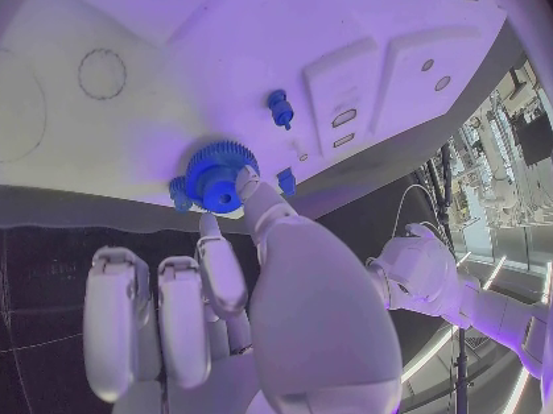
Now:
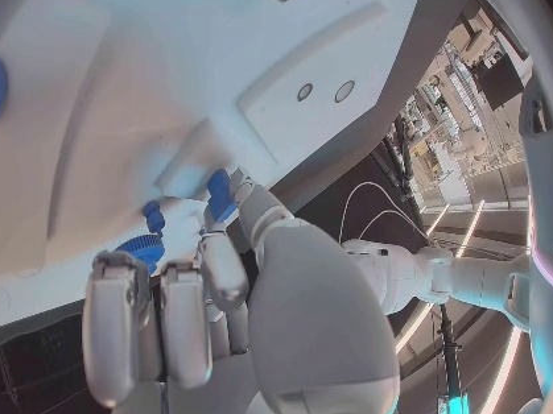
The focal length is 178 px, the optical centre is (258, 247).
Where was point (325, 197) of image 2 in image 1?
[366, 202]
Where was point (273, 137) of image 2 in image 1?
[391, 94]
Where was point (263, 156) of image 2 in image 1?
[371, 111]
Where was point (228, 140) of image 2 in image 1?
[369, 72]
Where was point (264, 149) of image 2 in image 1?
[375, 104]
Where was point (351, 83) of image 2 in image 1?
[447, 80]
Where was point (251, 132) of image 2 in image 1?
[381, 78]
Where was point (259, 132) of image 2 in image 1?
[390, 80]
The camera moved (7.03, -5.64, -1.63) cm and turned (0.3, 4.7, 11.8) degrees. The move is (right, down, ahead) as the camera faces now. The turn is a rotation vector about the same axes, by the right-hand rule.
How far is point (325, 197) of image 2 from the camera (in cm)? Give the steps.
Same point in image 1: (366, 202)
Lens distortion: too large to triangulate
Depth ≈ 66.0 cm
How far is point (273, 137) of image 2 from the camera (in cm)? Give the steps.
Same point in image 1: (391, 94)
Lens distortion: too large to triangulate
Depth ≈ 13.4 cm
